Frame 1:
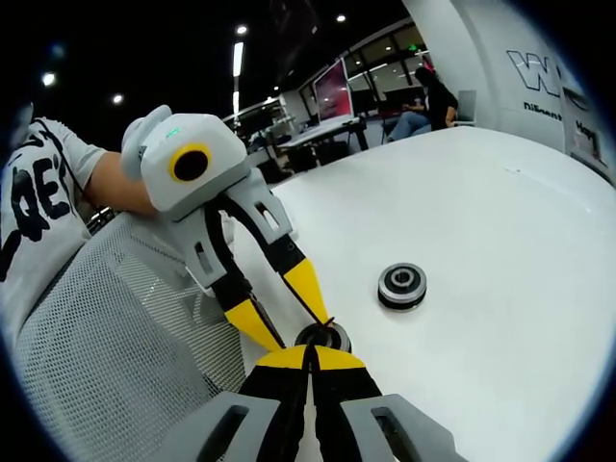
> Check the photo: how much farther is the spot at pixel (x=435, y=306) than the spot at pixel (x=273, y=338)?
~21 mm
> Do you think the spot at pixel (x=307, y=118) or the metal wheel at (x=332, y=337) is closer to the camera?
The metal wheel at (x=332, y=337)
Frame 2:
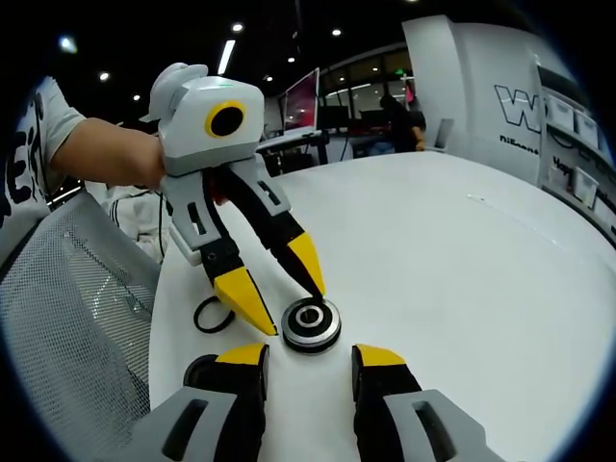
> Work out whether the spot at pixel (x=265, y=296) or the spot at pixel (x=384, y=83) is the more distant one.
The spot at pixel (x=384, y=83)
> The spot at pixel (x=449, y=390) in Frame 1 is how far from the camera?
~84 mm
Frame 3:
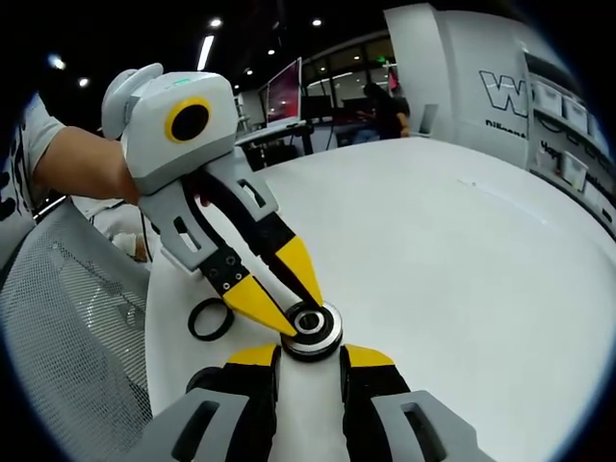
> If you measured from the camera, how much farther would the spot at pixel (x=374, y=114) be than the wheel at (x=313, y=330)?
~1643 mm
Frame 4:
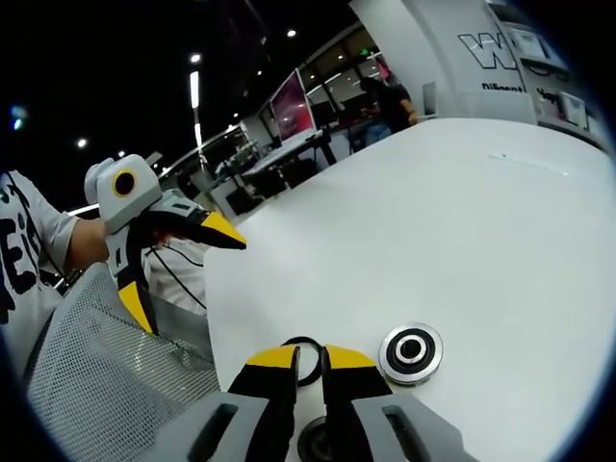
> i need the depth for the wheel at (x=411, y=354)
~100 mm
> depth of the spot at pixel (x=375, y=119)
~1704 mm
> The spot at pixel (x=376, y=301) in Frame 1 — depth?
~169 mm
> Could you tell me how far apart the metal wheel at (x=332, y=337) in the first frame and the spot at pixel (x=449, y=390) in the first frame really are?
~96 mm
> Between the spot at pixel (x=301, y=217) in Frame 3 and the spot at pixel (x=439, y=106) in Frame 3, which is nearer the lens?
The spot at pixel (x=301, y=217) in Frame 3
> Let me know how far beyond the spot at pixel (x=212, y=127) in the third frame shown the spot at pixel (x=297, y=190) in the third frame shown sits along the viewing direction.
~279 mm
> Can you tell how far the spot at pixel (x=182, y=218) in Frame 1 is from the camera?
~136 mm
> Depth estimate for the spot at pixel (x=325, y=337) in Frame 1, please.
~137 mm
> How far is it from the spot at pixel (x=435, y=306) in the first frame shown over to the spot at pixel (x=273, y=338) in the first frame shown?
~130 mm
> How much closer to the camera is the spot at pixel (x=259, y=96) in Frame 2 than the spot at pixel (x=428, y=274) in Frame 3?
58 mm
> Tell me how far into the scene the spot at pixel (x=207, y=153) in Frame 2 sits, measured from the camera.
~117 mm
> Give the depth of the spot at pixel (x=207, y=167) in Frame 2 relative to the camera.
~134 mm
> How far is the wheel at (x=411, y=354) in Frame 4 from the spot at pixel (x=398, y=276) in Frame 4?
~88 mm
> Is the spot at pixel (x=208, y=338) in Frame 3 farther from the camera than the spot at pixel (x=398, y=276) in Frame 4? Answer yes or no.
No
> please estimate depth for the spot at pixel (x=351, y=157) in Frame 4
~623 mm
